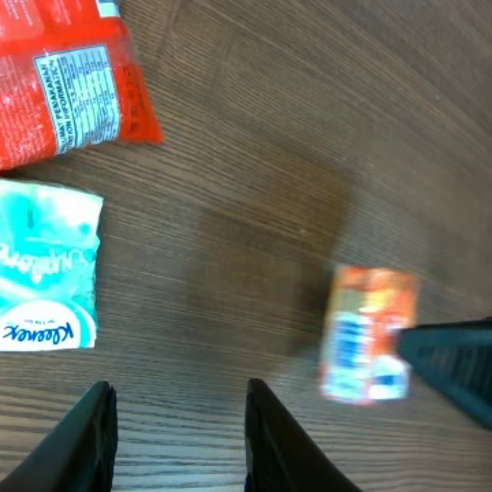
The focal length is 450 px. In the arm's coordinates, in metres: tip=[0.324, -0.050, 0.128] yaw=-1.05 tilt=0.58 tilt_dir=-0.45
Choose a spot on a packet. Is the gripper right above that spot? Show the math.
Packet: at (33, 294)
Where the gripper would land: (55, 293)
Offset right in the image ≈ -0.009 m
Offset up in the image ≈ 0.000 m
Image right, in the arm's axes = (cos(yaw), sin(yaw)) = (cos(-1.05), sin(-1.05)) = (0.498, -0.867)
Image up, in the arm's axes = (-sin(yaw), cos(yaw)) = (0.867, 0.498)
Move = offset right * image right + offset up * image up = -0.009 * (0.498, -0.867) + 0.000 * (0.867, 0.498) = (-0.004, 0.008) m
New position = tip + move = (0.324, -0.050) + (-0.004, 0.008) = (0.320, -0.042) m
Length of the move = sqrt((-0.004)^2 + 0.008^2) = 0.009 m
Lined up (within 0.02 m)? 0.009 < 0.02, so yes
